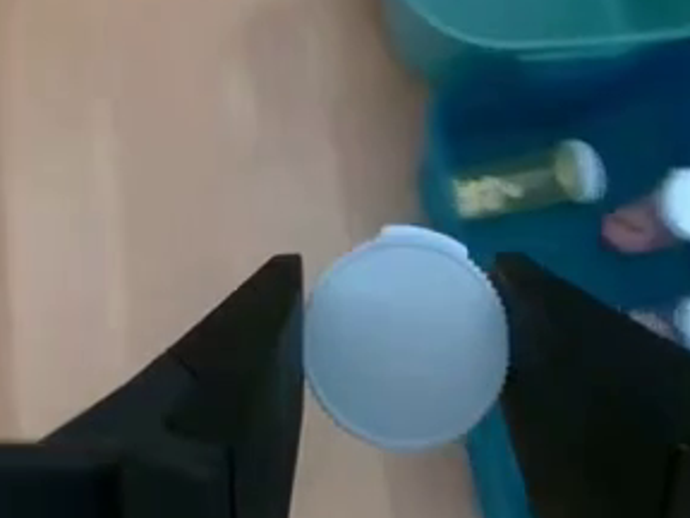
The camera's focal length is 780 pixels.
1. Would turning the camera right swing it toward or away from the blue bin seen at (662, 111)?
toward
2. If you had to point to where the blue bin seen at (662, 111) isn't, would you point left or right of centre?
left
